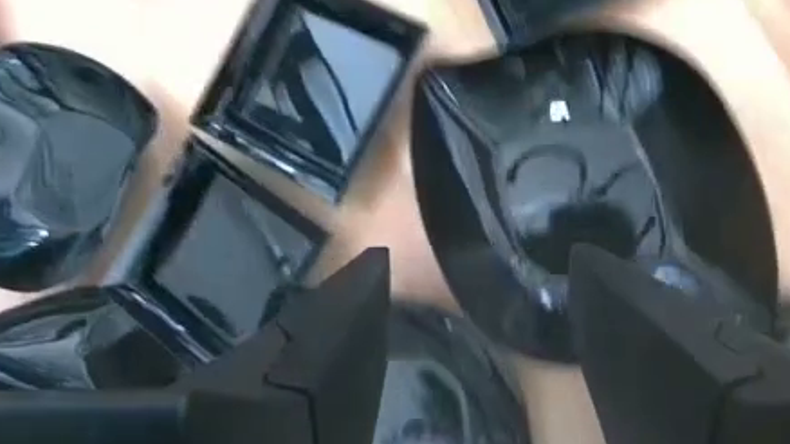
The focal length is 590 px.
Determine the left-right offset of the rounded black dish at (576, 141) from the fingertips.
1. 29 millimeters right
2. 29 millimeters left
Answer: 1.
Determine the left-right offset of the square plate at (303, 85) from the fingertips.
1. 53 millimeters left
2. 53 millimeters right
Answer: 1.
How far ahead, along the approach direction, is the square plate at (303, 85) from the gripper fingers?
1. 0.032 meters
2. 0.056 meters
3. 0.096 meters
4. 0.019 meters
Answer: 3.
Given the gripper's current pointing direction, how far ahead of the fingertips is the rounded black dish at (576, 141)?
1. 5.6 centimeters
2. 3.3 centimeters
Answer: 1.
